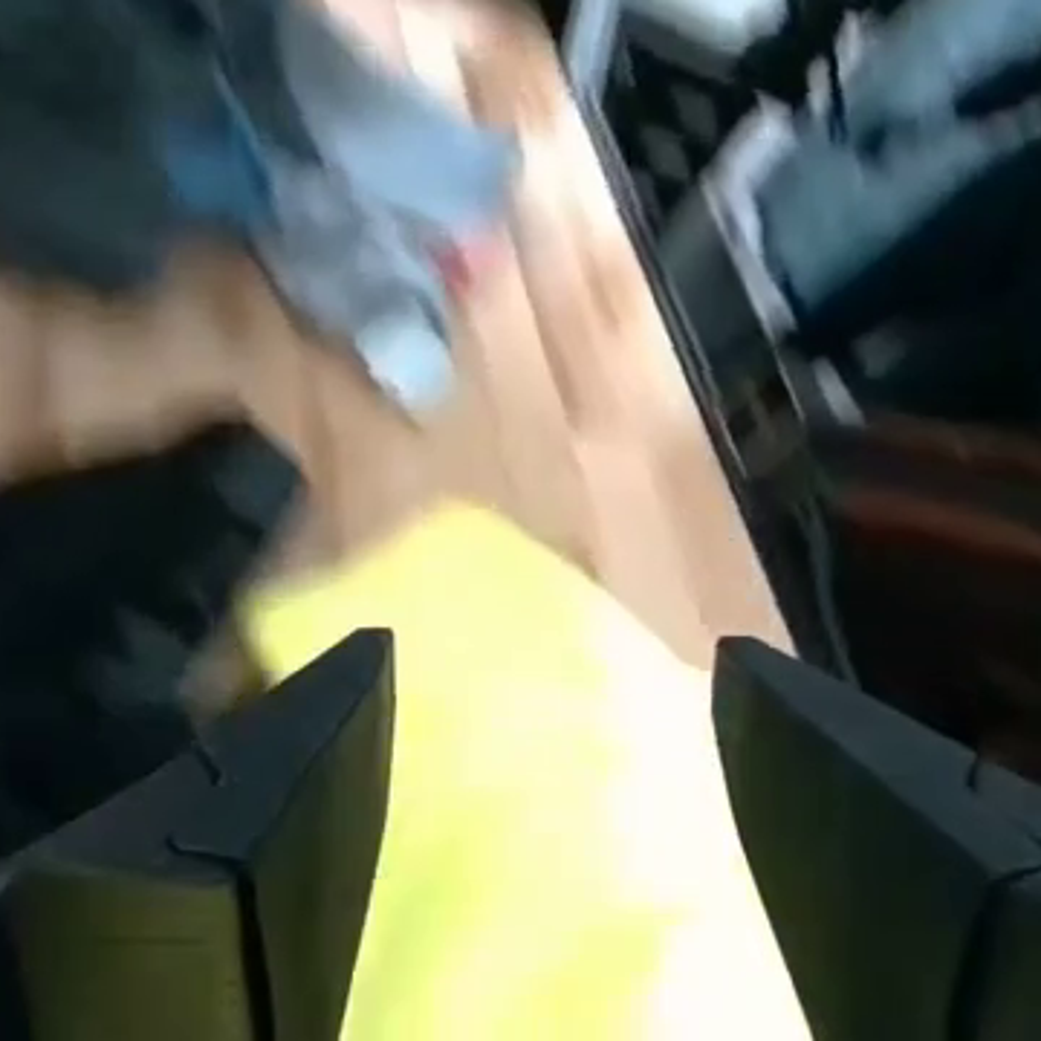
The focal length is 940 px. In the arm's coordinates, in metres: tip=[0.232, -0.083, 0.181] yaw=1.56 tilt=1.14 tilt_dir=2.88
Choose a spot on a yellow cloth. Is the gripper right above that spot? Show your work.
Yellow cloth: at (498, 840)
Going straight down, the gripper lands at: (192, 1027)
Offset right in the image ≈ 0.067 m
Offset up in the image ≈ 0.049 m
Image right, in the arm's axes = (cos(yaw), sin(yaw)) = (cos(1.56), sin(1.56)) = (0.011, 1.000)
Image up, in the arm's axes = (-sin(yaw), cos(yaw)) = (-1.000, 0.011)
Move = offset right × image right + offset up × image up = 0.067 × (0.011, 1.000) + 0.049 × (-1.000, 0.011) = (-0.048, 0.068) m
New position = tip + move = (0.232, -0.083) + (-0.048, 0.068) = (0.184, -0.015) m
Distance to move = √((-0.048)² + 0.068²) = 0.083 m
Lined up (within 0.02 m)? 0.083 ≥ 0.02, so no
